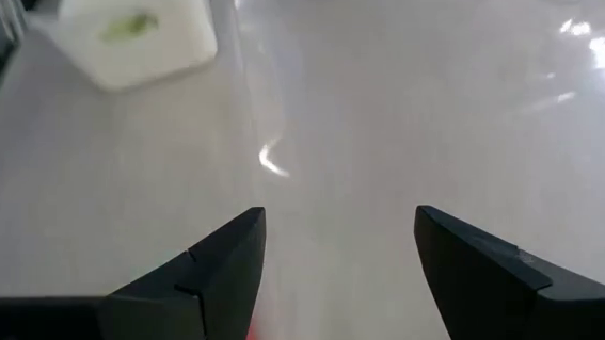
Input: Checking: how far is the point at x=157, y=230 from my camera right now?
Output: about 0.247 m
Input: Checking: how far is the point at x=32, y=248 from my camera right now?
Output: about 0.254 m
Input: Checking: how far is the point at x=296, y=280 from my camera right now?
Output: about 0.213 m
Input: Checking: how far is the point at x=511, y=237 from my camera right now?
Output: about 0.205 m
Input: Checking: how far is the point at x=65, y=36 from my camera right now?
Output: about 0.279 m
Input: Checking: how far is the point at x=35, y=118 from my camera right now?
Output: about 0.333 m
